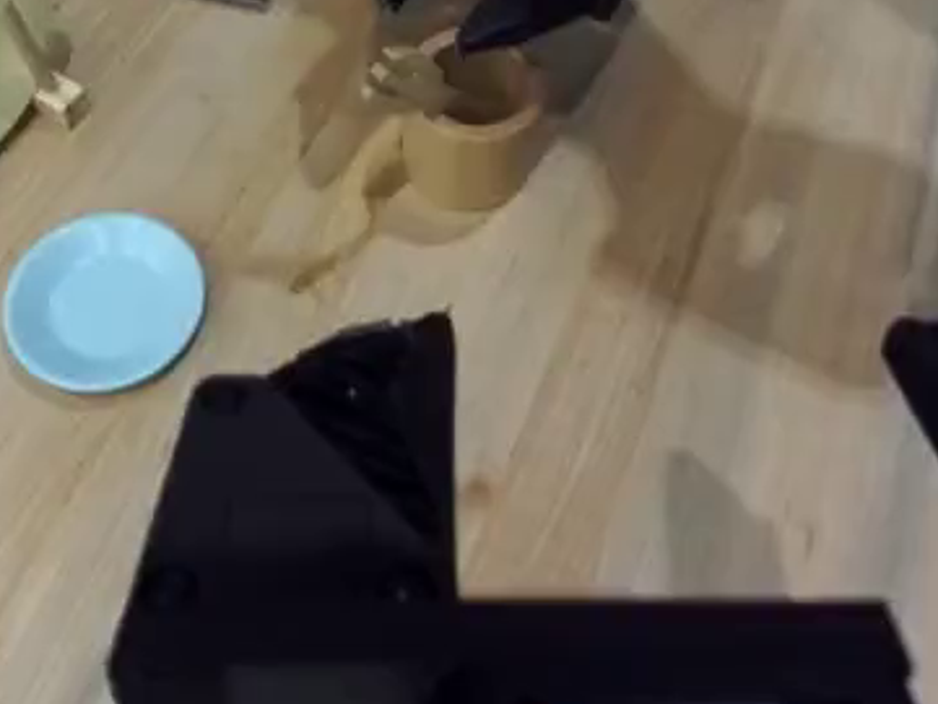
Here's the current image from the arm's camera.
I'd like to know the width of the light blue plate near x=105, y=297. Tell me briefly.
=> About 8 centimetres across.
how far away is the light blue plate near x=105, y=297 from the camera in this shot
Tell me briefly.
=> It's about 39 centimetres away.
